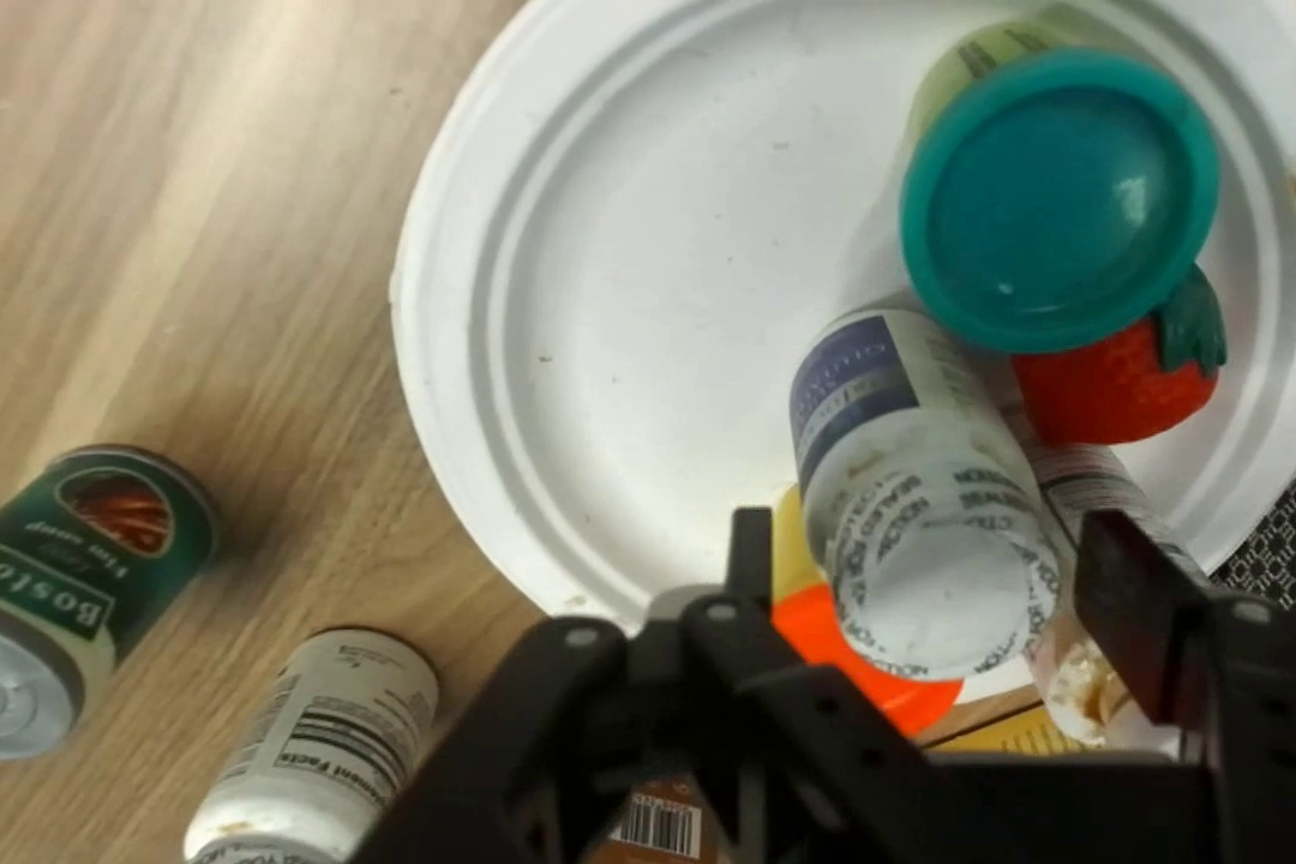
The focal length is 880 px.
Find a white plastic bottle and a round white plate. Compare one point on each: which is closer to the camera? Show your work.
White plastic bottle: pixel (903, 462), depth ~ 15.4 cm
Round white plate: pixel (671, 301), depth ~ 21.1 cm
Compare the depths: 15.4 < 21.1
Answer: white plastic bottle
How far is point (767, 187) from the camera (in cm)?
19.7
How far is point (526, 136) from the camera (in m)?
0.175
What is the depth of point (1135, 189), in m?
0.147
